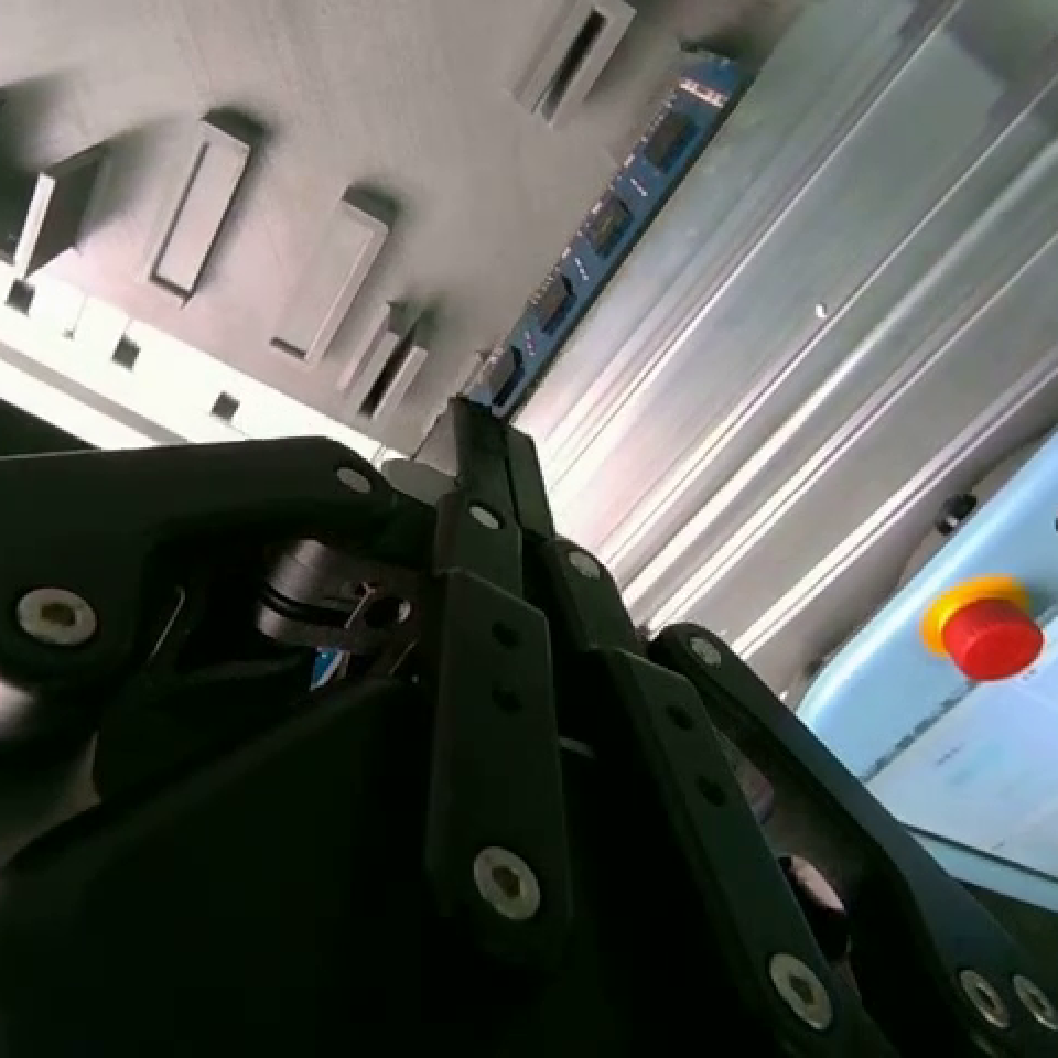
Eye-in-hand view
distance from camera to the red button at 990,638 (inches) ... 11.5
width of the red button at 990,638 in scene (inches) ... 1.2
